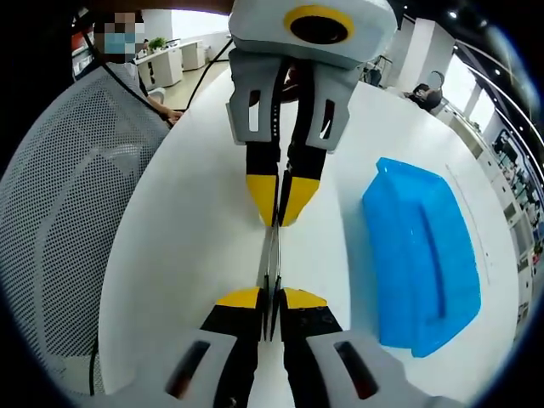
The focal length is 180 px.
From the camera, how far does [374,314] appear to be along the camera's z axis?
0.113 m

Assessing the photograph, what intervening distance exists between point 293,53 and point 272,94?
0.098 feet

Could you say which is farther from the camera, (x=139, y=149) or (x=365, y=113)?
(x=365, y=113)

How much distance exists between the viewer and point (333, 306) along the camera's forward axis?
11.8 cm

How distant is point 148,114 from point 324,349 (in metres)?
0.302

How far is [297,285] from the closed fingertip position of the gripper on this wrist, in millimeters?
14

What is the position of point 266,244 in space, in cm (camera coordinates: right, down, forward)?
(-0.6, 3.0, 14.3)

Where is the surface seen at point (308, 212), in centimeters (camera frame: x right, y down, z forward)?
(3.2, 0.4, 16.4)

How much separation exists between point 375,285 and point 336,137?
0.410 ft

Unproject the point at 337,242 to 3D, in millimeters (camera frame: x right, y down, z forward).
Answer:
(56, 31, 149)

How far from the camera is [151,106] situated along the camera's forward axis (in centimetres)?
18.8

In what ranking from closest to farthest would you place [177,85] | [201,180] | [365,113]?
[201,180] < [365,113] < [177,85]

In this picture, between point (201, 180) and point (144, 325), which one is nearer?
point (144, 325)

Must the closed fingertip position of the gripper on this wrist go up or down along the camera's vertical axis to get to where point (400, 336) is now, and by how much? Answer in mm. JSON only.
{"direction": "down", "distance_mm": 29}

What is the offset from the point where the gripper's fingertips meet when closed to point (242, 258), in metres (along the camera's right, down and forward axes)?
(-0.028, -0.022, 0.009)

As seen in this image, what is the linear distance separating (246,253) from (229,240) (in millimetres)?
18

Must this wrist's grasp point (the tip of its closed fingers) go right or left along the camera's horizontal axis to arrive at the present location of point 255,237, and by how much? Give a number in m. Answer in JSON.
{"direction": "left", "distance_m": 0.019}

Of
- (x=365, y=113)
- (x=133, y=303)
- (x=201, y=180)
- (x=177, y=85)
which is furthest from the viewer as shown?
(x=177, y=85)

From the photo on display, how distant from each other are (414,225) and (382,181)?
8.8 centimetres

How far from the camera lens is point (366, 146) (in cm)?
23.8

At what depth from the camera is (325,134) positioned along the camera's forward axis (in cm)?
10.9

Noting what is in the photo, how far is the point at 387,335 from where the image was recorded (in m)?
0.093

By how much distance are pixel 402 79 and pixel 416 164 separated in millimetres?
4277

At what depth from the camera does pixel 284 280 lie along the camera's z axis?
0.420ft

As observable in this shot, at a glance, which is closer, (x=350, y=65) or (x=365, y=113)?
(x=350, y=65)

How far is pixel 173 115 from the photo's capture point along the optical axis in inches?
24.30

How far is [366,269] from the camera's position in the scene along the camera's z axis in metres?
0.136
